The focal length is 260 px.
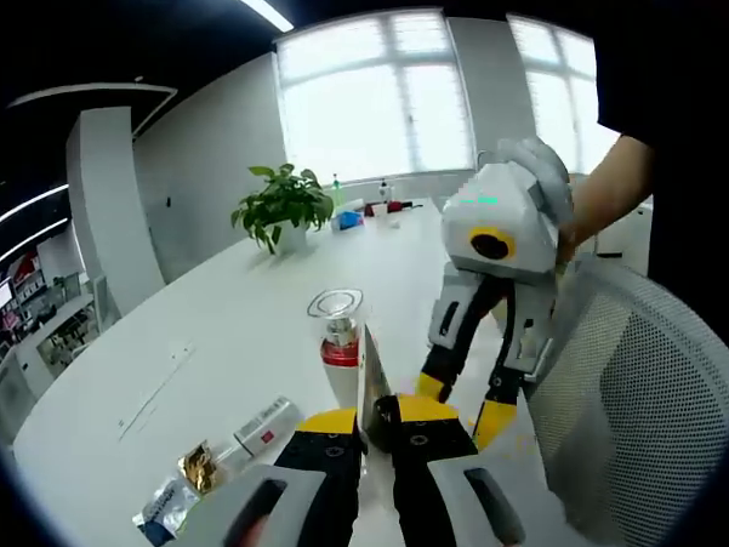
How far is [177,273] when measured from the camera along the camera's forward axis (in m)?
3.035

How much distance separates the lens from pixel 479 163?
6.561 feet

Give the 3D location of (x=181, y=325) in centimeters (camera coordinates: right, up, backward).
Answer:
(-48.1, -13.4, -53.8)

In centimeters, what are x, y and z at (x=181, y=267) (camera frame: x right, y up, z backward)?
(-261.6, 10.2, -298.6)

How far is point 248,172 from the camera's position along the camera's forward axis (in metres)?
2.401

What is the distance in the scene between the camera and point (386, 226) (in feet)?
3.660

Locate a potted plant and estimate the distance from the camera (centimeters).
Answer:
[283, 206], 83.7 centimeters

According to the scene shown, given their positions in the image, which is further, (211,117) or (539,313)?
(211,117)

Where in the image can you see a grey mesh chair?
(653,402)

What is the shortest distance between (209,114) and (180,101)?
732 millimetres

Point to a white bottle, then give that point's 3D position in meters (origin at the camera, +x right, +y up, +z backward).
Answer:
(339, 347), at (-0.019, -0.056, -0.189)

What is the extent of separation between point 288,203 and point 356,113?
5.839ft

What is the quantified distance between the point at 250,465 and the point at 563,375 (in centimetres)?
37.2

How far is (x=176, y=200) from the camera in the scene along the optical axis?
262.7 centimetres

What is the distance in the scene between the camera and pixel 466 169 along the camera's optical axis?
208.6 cm

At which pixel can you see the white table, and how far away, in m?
[217, 317], 0.557 m

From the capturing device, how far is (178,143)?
7.699ft

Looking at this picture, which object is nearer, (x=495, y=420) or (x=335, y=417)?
(x=335, y=417)

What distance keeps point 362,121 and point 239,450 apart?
8.194 ft

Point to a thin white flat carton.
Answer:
(371, 363)

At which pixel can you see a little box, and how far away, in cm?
(263, 426), 23.3 cm

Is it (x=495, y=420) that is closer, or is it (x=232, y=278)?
(x=495, y=420)

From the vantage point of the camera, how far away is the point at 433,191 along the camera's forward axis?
2.191 meters
